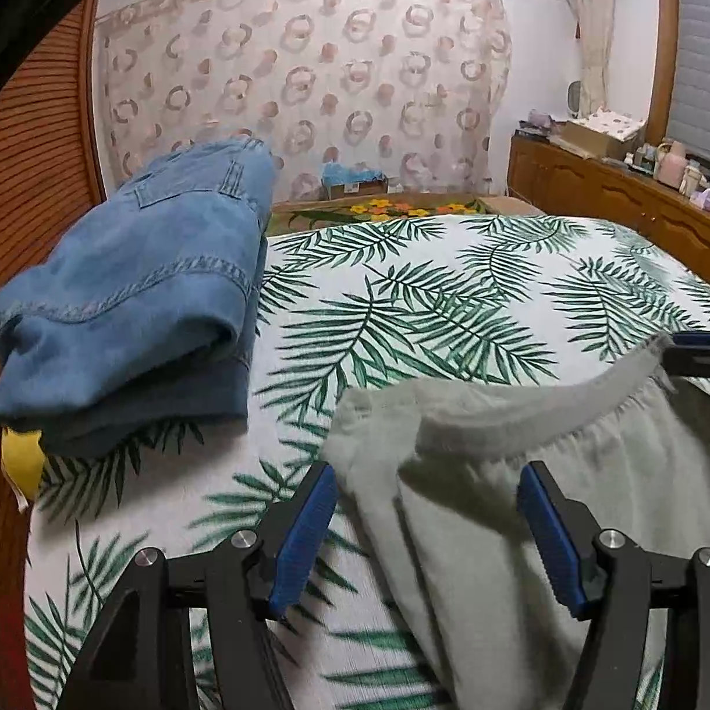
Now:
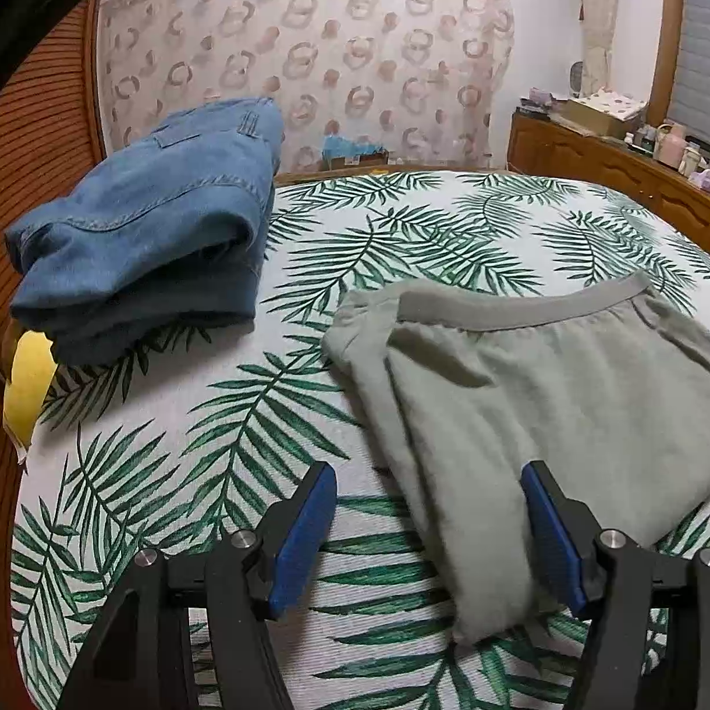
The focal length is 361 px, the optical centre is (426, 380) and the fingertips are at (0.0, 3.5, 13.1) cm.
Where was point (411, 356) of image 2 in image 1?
[423, 494]
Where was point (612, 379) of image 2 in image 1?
[633, 488]
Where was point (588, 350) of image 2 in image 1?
[606, 457]
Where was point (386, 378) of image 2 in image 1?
[394, 515]
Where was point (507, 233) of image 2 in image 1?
[516, 295]
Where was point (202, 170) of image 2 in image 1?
[180, 245]
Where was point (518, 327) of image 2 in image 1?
[535, 443]
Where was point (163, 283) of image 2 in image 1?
[144, 387]
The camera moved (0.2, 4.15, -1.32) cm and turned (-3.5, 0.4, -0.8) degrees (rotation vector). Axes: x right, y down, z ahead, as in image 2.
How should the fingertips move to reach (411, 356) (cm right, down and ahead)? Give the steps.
In image 1: (423, 494)
Lens distortion: small
Without the rotation = (423, 494) rotated by (3.5, -0.4, 0.8) degrees = (419, 470)
Parallax in y = 470 - 356 = 114 px
Pixels from centre = 470 - 380 = 90 px
Depth = (focal length * move down - pixels from centre * move ahead) / parallax = (361 * 4.15 - 90 * (-1.32)) / 114 = (1498.15 - (-118.8)) / 114 = 1616.95 / 114 = 14.2 cm
Right of the camera = (x - centre x) * depth / focal length = (411 - 426) * 14.2 / 361 = -0.6 cm
Down from the camera = (y - centre y) * depth / focal length = (356 - 380) * 14.2 / 361 = -0.9 cm
From the fingertips = (right, down, depth) - fingertips = (-0.6, -0.9, 14.2) - (0.0, 3.5, 13.1) = (-0.6, -4.4, 1.1) cm
Would closing now pinch that exact spot? no
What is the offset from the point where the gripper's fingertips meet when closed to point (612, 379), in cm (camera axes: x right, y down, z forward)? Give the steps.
In image 1: (633, 488)
Lens distortion: too large to triangulate
Depth by eye: about 14.9 cm
Right of the camera: about 8.5 cm
Down from the camera: about 0.0 cm
From the fingertips = (right, down, depth) - fingertips = (8.5, 0.0, 14.9) - (0.0, 3.5, 13.1) = (8.5, -3.5, 1.8) cm
Would closing now pinch that exact spot? no
